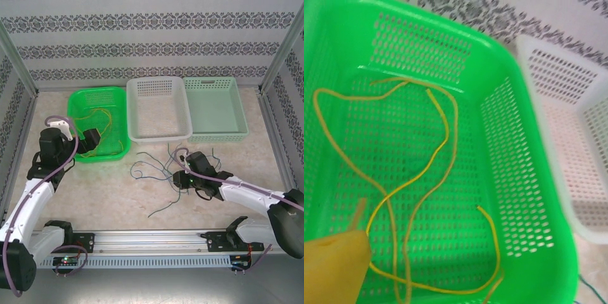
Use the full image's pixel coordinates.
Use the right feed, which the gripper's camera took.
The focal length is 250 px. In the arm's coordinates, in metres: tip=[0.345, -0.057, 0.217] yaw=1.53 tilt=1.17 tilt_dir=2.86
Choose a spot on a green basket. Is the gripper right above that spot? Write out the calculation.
Green basket: at (502, 57)
Going straight down, the gripper lands at: (392, 301)
Offset right in the image: about 0.067 m
Offset up in the image: about 0.317 m
Image right, in the arm's axes = (cos(yaw), sin(yaw)) = (cos(1.53), sin(1.53)) = (0.041, 0.999)
Image up, in the arm's axes = (-sin(yaw), cos(yaw)) = (-0.999, 0.041)
Move = offset right * image right + offset up * image up = 0.067 * (0.041, 0.999) + 0.317 * (-0.999, 0.041) = (-0.314, 0.080) m
New position = tip + move = (0.345, -0.057) + (-0.314, 0.080) = (0.031, 0.023) m
Distance to move = sqrt((-0.314)^2 + 0.080^2) = 0.324 m
Lined up (within 0.02 m)? 0.324 >= 0.02, so no
